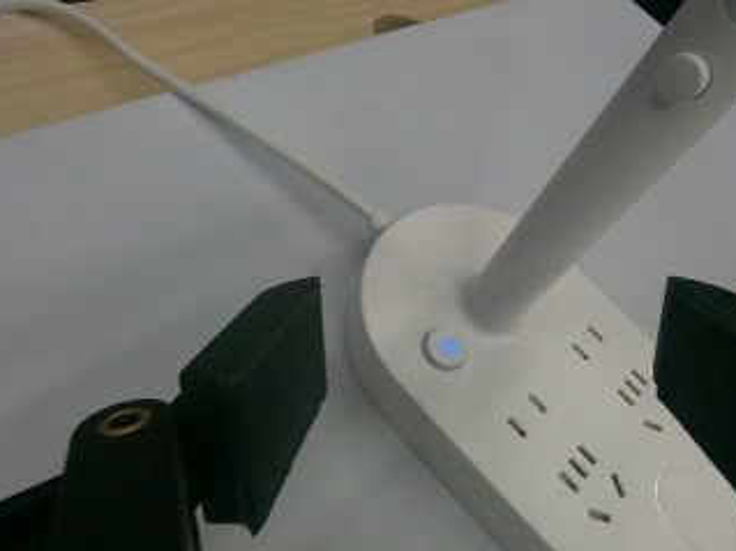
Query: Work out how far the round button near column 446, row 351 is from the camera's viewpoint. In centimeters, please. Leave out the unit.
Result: 17.2
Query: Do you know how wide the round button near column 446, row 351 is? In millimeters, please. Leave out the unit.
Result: 14
